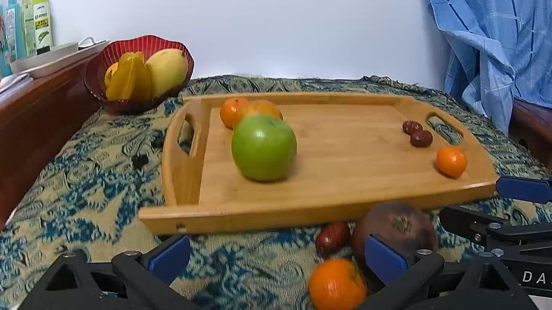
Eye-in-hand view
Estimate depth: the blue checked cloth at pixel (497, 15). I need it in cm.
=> 51.9
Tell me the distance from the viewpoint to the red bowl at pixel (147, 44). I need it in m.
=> 0.543
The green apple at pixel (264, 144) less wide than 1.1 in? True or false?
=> false
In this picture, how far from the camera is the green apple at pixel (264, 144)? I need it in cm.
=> 24.1
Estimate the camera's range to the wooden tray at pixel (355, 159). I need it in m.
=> 0.310
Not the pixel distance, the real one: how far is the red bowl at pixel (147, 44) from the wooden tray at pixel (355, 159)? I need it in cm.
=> 51.5
